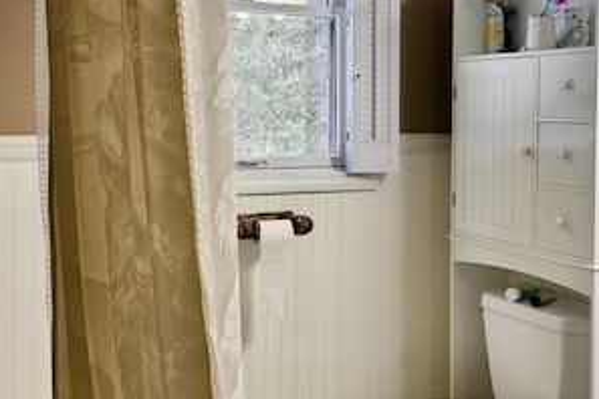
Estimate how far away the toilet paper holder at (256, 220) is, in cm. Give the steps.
Edges: (237, 228), (314, 223)
Real size ≈ 23.4 cm
Apparent size = √((314 − 237)² + (228 − 223)²) = 77 px
Focal length ≈ 900 px
Depth = focal length × real size / apparent size = 900 × 23.4 / 77 = 273.5 cm
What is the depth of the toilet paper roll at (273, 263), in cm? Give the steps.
Edges: (276, 219), (274, 320)
Real size ≈ 30.2 cm
Apparent size = √((276 − 274)² + (320 − 219)²) = 101 px
Depth = focal length × real size / apparent size = 900 × 30.2 / 101 = 269.1 cm
